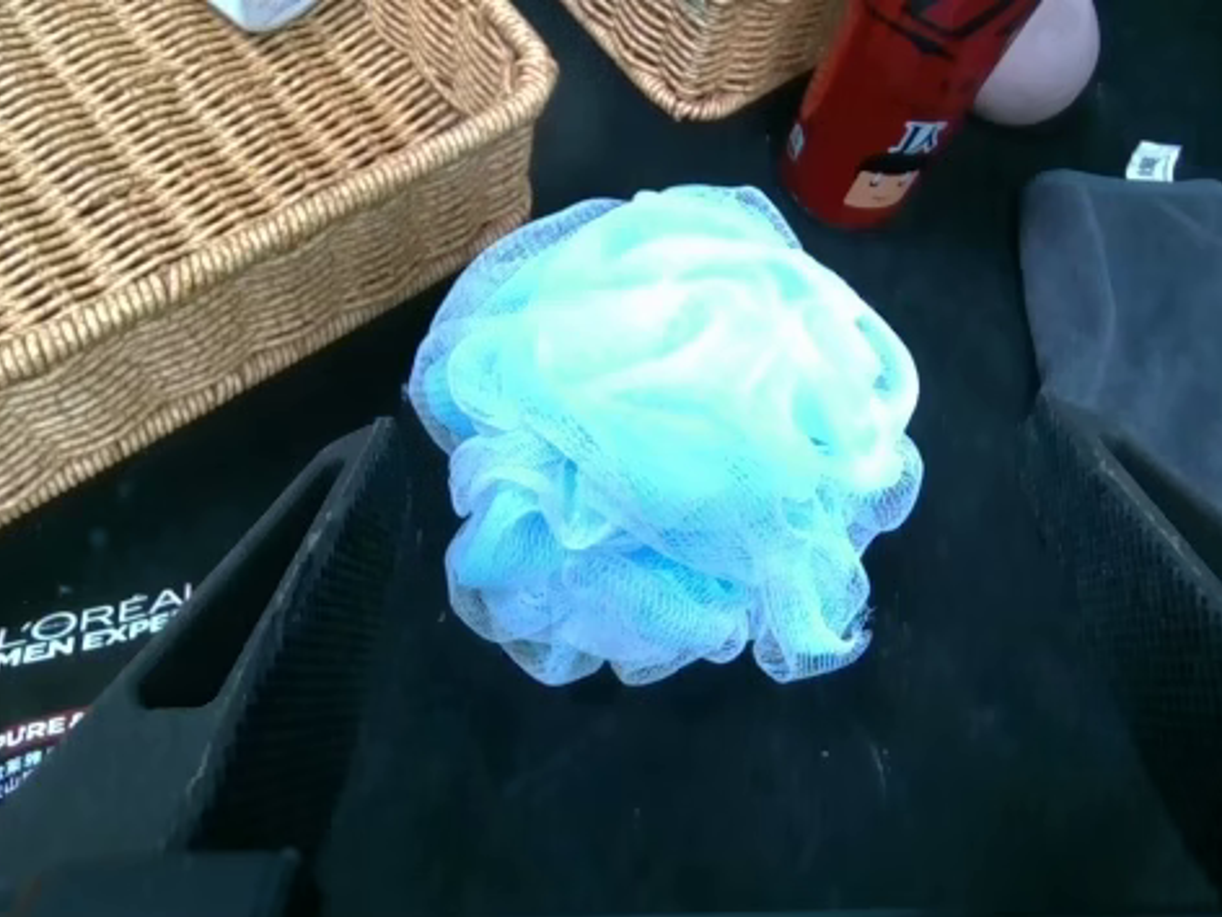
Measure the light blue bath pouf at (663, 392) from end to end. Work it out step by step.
Real size ≈ 12.9 cm
Endpoints: (657, 193), (673, 672)
Size in the image = √((673 − 657)² + (672 − 193)²) = 479 px
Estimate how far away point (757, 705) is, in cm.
26.8
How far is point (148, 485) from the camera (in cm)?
25.9
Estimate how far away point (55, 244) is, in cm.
27.4
